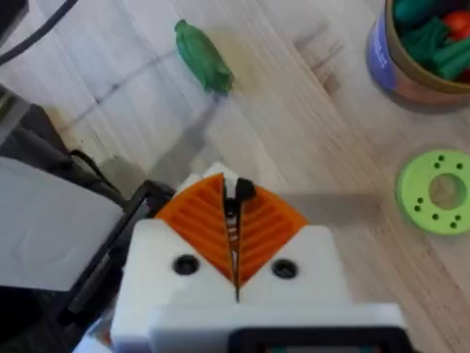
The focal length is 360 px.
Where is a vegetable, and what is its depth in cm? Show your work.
Pixel: (204, 57)
Opposite edges: (177, 22), (226, 93)
Span in the image = √((226 - 177)² + (93 - 22)²) = 86 px
True span ≈ 9.4 cm
Depth = focal length × true span / span in the image = 360 × 9.4 / 86 = 39.3 cm
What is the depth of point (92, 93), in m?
0.43
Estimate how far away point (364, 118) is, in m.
0.40
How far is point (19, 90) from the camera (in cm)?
43.6
